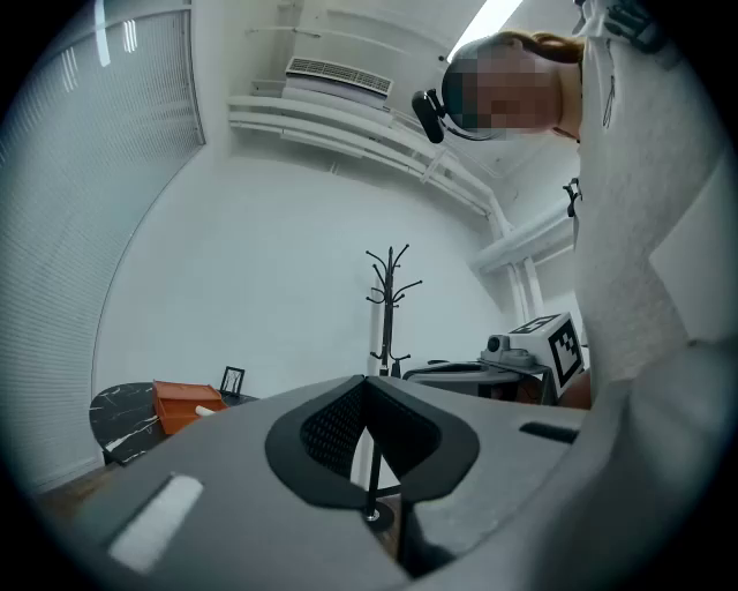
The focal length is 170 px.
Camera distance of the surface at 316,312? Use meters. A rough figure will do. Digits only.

1.09

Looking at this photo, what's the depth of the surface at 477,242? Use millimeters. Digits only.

2049

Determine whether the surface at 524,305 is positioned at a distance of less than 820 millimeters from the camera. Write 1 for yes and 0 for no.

0

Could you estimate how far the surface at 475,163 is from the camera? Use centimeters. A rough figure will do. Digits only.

165

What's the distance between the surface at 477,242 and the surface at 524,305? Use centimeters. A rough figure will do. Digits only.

103

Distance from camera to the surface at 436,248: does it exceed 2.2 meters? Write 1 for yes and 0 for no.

0

